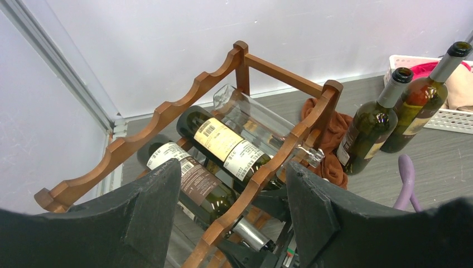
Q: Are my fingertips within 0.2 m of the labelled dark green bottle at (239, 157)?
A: No.
